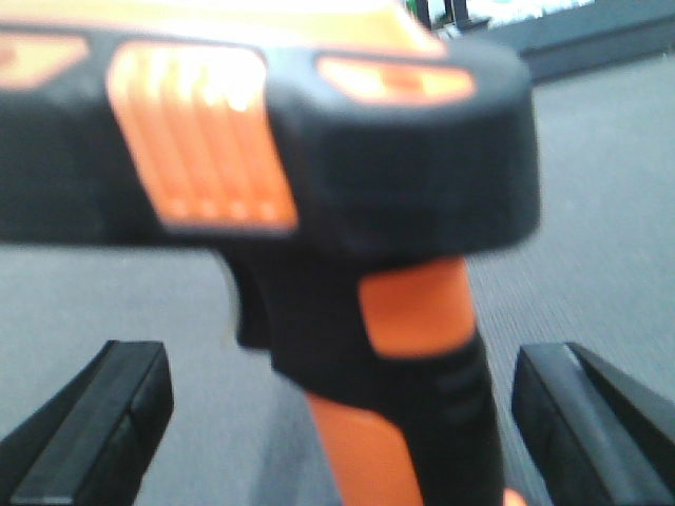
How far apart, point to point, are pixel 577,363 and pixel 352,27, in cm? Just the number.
7.0
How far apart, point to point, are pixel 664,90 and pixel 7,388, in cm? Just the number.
66.5
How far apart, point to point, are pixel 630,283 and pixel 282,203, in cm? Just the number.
27.7
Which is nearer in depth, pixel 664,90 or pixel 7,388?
pixel 7,388
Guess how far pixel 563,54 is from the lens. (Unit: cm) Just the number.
62.9
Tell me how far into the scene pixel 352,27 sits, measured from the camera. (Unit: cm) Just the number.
6.9
